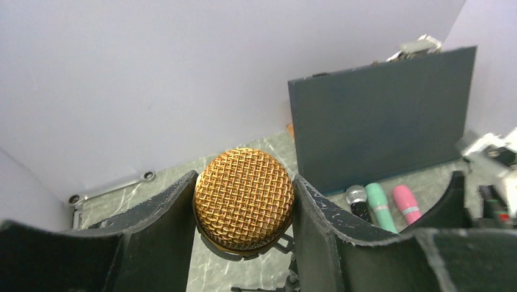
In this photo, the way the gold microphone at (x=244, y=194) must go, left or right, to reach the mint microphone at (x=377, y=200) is right.
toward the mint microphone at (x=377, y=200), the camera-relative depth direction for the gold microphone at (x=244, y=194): farther
